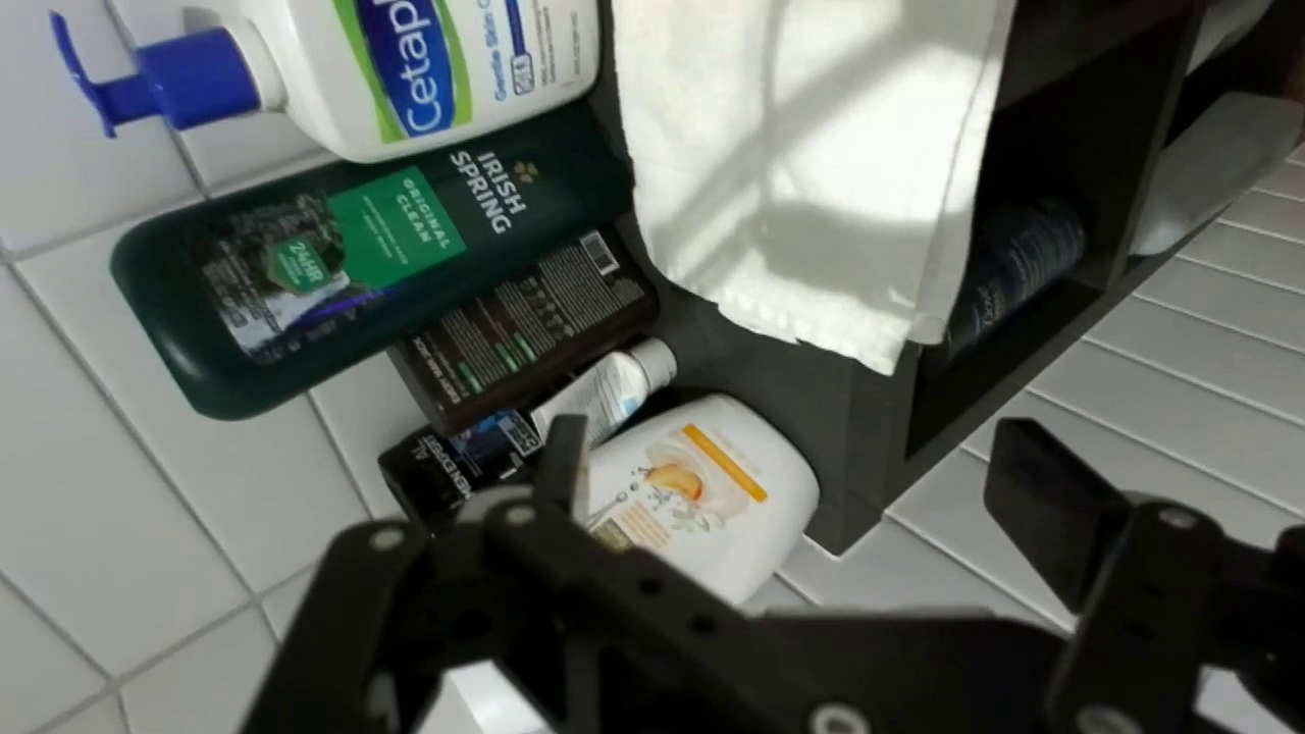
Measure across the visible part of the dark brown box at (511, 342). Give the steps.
Real size ≈ 13.4 cm
Edges: (417, 402), (628, 269)
Size in pixels = sqrt((628 - 417)^2 + (402 - 269)^2) = 249 px
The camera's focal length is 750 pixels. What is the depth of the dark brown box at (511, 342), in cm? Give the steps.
Distance = focal length * real size / size in pixels = 750 * 13.4 / 249 = 40.4 cm
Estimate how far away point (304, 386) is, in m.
0.31
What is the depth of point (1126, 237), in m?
0.50
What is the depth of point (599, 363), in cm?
42.2
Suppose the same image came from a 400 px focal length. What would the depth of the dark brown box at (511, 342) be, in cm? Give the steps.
Distance = focal length * real size / size in pixels = 400 * 13.4 / 249 = 21.5 cm
